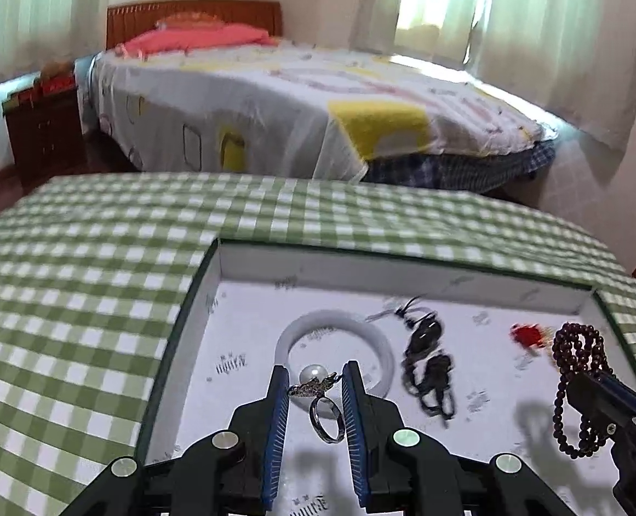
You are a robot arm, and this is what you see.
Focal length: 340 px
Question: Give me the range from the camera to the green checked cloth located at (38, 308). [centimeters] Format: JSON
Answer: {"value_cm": 18.6}

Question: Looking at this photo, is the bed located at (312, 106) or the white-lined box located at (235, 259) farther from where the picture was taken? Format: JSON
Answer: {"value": "bed"}

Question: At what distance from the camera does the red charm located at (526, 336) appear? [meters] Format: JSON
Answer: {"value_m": 0.210}

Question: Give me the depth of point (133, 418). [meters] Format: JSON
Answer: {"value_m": 0.144}

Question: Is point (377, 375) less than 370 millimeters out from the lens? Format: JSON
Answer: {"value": true}

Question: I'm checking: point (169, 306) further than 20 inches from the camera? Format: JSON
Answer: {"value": false}

